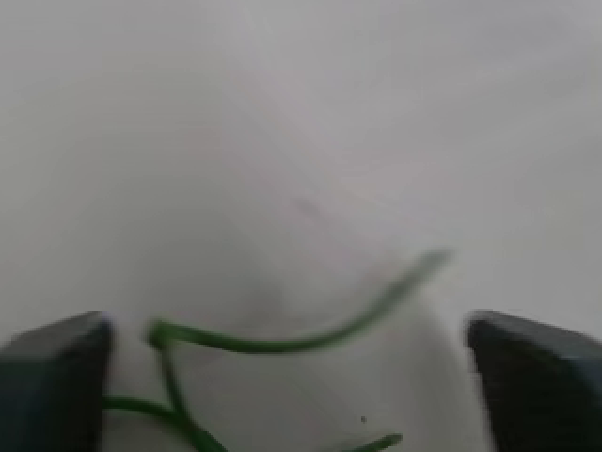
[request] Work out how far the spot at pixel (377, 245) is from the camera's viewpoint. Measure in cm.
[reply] approximately 12.7 cm
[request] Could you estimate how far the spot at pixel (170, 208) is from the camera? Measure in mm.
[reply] approximately 118 mm
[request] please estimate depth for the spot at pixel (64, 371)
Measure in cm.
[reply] approximately 7.9 cm
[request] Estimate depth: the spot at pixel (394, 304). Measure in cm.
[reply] approximately 12.2 cm
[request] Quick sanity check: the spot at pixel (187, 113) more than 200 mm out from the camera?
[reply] no
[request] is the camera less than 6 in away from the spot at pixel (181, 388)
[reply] yes
